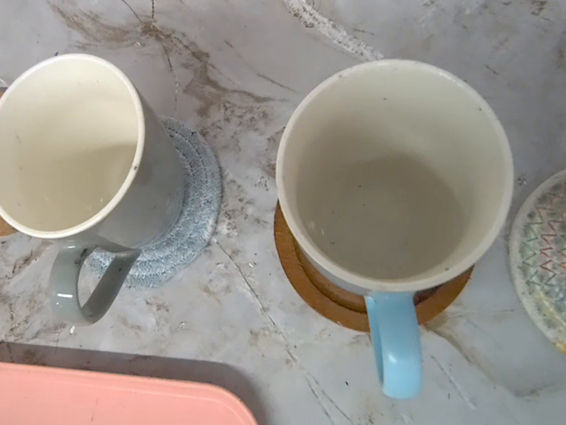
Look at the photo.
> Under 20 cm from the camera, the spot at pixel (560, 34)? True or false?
false
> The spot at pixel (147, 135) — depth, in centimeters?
20.8
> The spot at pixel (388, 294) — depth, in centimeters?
18.6
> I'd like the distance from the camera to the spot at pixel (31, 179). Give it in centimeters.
23.5
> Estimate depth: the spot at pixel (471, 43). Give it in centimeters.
31.6
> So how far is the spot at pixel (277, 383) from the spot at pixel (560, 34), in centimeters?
24.9
